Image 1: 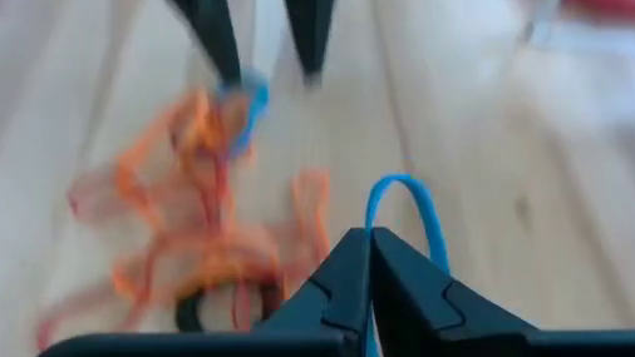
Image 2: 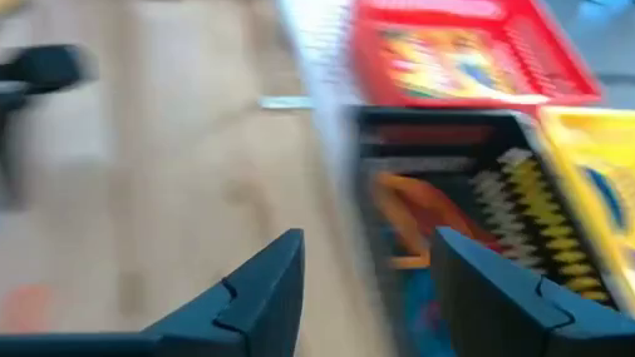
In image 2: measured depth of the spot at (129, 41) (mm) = 424
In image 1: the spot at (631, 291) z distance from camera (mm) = 224
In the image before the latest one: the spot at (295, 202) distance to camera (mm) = 232
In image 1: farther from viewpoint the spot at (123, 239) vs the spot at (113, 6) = spot at (113, 6)
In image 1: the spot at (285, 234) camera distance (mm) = 220
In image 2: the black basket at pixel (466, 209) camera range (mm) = 235
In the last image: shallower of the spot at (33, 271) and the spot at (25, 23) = spot at (33, 271)
